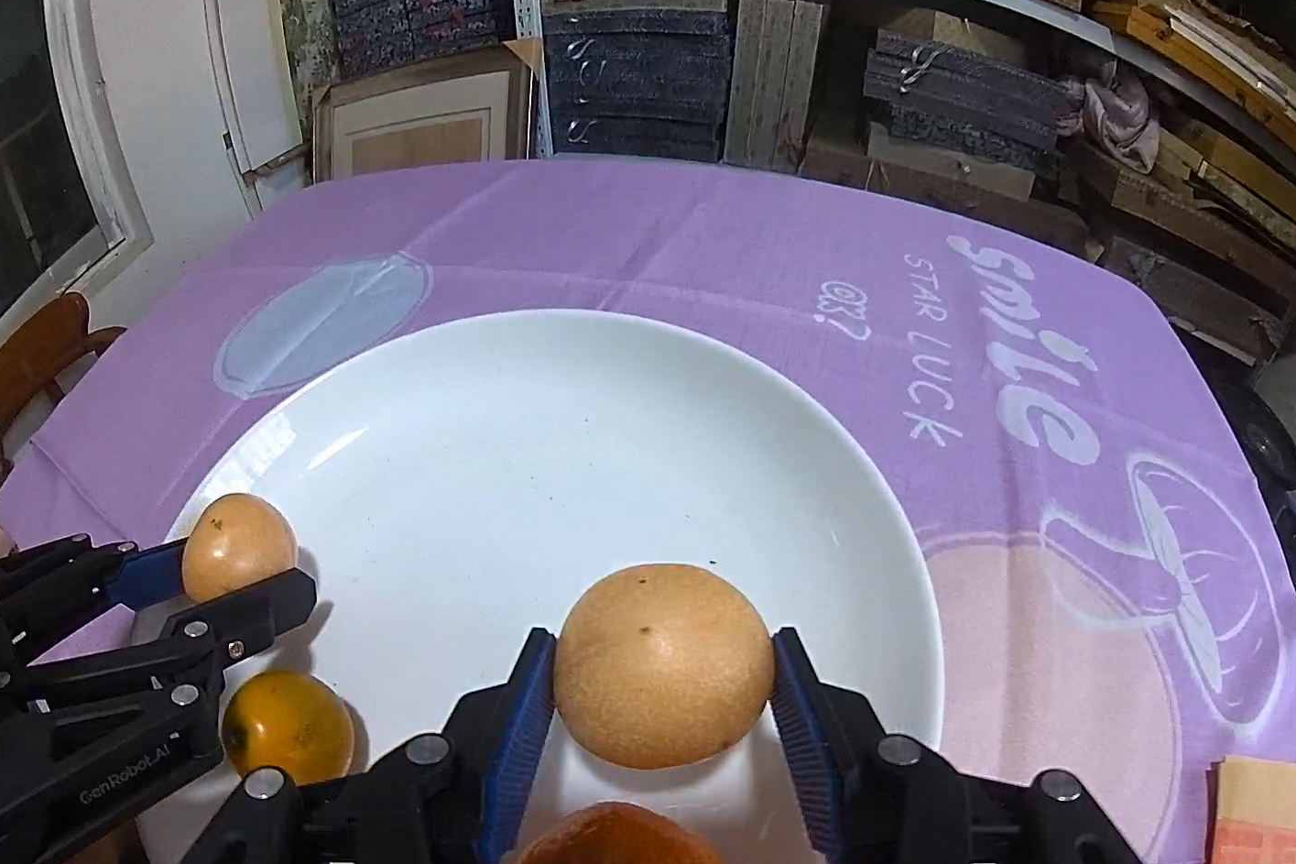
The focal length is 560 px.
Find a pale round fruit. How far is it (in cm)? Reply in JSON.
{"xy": [661, 672], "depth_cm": 10.4}
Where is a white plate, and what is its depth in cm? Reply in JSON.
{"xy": [473, 469], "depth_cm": 20.6}
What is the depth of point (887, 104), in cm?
80.2
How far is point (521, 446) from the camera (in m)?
0.211
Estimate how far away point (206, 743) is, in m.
0.083
